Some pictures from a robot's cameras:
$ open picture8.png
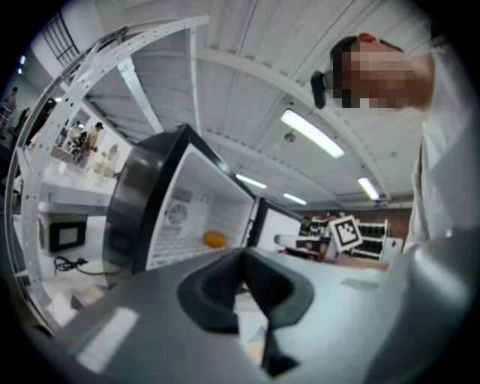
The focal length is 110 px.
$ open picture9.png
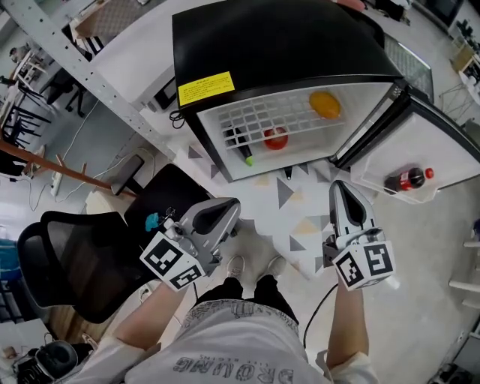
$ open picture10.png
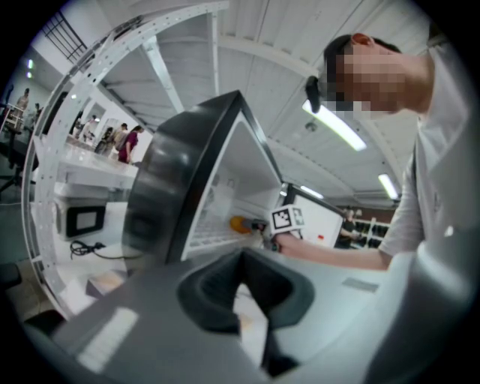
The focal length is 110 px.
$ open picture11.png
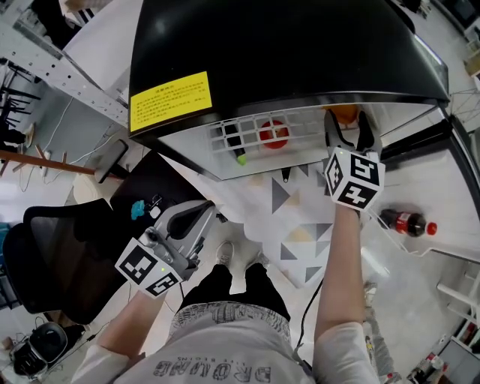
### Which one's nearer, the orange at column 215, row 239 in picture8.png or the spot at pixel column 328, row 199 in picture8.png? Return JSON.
{"value": "orange at column 215, row 239 in picture8.png"}

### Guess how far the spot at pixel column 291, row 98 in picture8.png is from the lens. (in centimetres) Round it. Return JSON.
{"value_cm": 129}

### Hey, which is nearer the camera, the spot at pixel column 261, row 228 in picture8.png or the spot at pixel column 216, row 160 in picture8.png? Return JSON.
{"value": "spot at pixel column 216, row 160 in picture8.png"}

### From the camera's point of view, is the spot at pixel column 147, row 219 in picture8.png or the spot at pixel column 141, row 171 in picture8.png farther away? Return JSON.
{"value": "spot at pixel column 141, row 171 in picture8.png"}

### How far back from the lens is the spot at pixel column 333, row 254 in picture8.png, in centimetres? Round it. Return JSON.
{"value_cm": 17}

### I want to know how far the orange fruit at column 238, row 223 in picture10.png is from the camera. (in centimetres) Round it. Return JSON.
{"value_cm": 41}

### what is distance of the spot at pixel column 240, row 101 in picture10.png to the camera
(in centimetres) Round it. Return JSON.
{"value_cm": 14}

